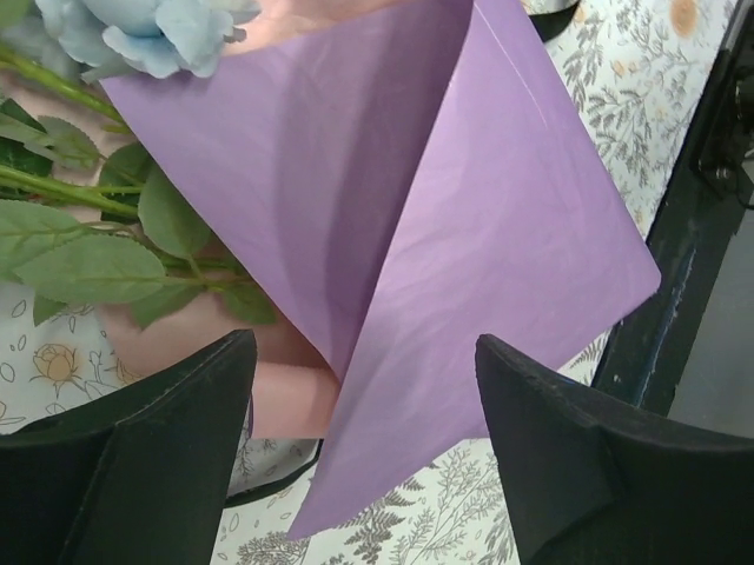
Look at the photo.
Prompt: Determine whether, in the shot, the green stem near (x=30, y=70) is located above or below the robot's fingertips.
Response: The green stem near (x=30, y=70) appears above the robot's fingertips in the shot.

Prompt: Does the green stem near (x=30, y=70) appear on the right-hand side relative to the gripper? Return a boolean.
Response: false

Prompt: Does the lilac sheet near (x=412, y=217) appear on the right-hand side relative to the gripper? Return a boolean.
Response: true

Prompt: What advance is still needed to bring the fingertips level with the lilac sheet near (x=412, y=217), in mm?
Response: 50 millimetres along the approach axis.

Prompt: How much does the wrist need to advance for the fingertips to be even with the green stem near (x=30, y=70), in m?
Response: I'd say 0.106 metres.

